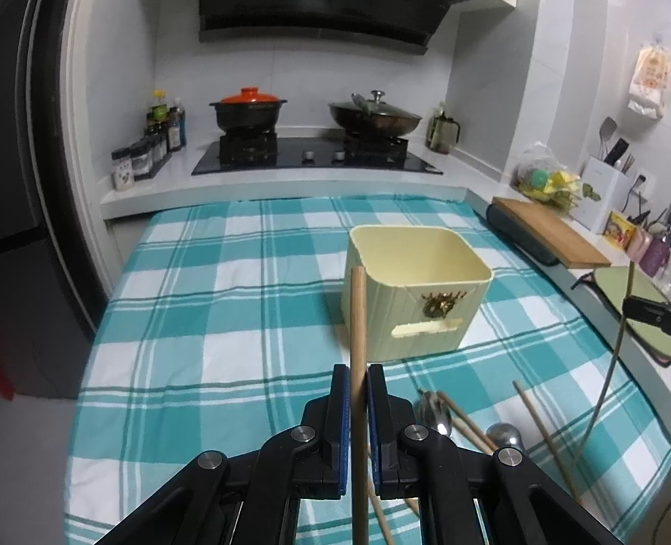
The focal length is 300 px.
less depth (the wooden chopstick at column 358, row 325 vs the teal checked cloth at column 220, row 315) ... the wooden chopstick
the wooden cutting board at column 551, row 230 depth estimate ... 60.3 cm
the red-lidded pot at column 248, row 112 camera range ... 77.9 cm
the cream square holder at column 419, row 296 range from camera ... 30.3 cm
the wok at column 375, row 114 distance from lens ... 80.9 cm
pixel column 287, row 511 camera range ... 4.6 cm
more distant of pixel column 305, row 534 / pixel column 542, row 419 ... pixel column 542, row 419
